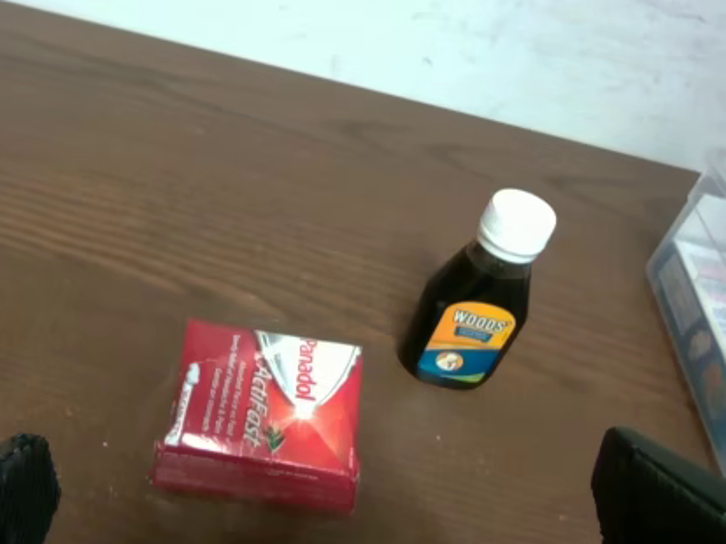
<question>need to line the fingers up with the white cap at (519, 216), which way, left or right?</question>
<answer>Right</answer>
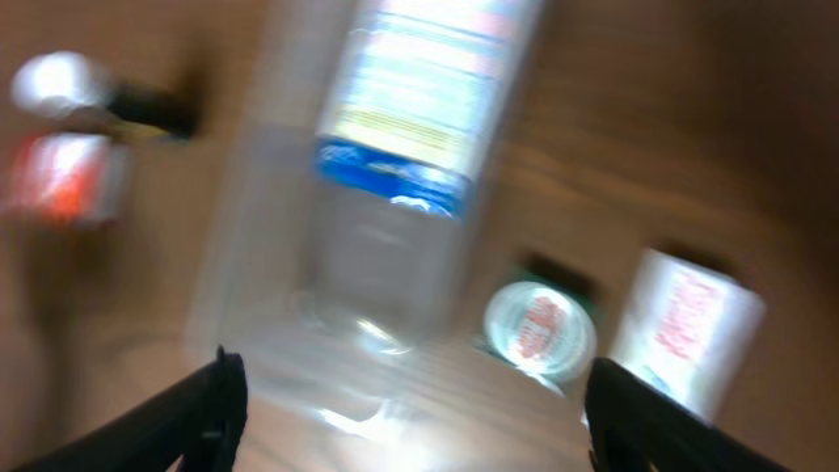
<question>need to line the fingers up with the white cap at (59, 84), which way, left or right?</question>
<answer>Left</answer>
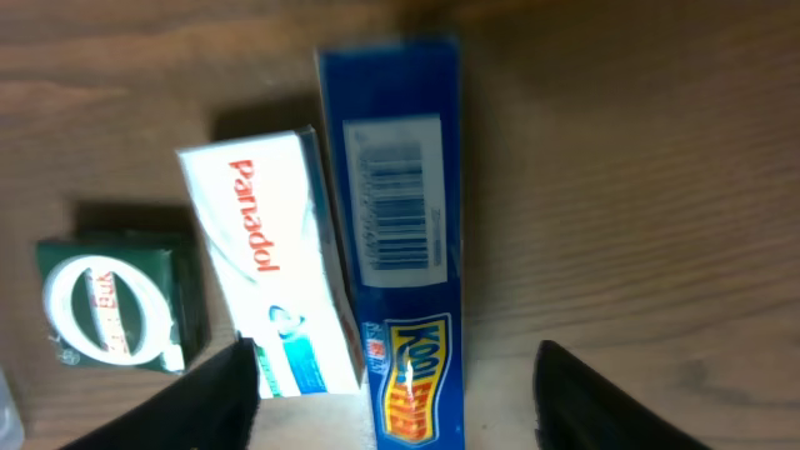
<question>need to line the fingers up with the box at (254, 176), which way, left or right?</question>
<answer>Left</answer>
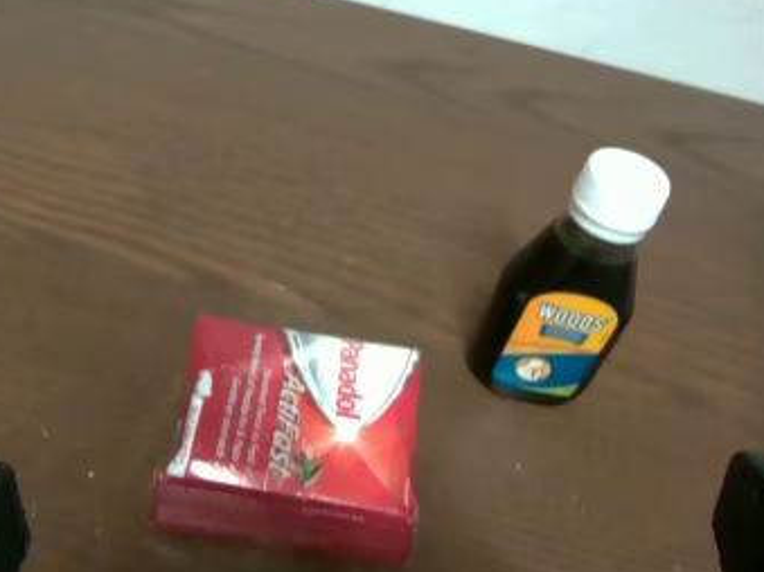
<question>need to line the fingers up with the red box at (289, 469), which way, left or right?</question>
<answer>Left</answer>
